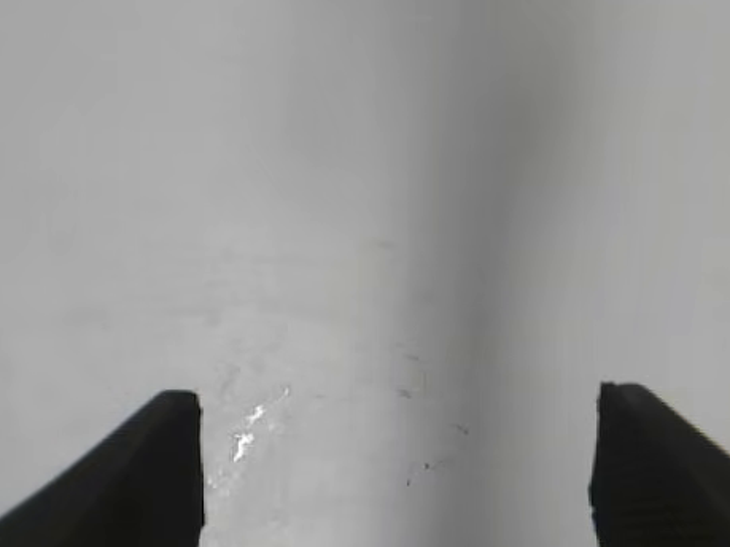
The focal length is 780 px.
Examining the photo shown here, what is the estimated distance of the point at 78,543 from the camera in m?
0.08

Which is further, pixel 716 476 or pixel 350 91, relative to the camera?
pixel 350 91

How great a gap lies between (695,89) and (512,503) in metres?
0.18

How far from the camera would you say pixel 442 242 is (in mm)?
303

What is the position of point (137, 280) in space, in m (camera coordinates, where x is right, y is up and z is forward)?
(-0.087, -0.003, 0.305)

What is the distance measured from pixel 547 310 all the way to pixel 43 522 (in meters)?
0.25

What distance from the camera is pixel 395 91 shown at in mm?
295

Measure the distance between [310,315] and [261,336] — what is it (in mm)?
21

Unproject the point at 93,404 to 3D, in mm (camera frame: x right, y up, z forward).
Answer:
(-105, -51, 312)

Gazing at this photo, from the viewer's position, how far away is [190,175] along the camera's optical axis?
11.78 inches

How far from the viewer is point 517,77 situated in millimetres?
294

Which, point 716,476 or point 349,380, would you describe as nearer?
point 716,476

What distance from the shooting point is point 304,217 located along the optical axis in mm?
301

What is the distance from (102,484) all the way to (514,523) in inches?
10.19

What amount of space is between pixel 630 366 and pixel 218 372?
0.540 feet

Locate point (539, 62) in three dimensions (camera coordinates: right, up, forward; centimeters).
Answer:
(6.6, 8.0, 29.3)

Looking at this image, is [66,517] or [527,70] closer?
[66,517]

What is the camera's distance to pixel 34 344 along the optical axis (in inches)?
12.14

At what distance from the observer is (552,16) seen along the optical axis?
0.953ft

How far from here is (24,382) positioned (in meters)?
0.31

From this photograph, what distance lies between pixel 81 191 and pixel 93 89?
38mm
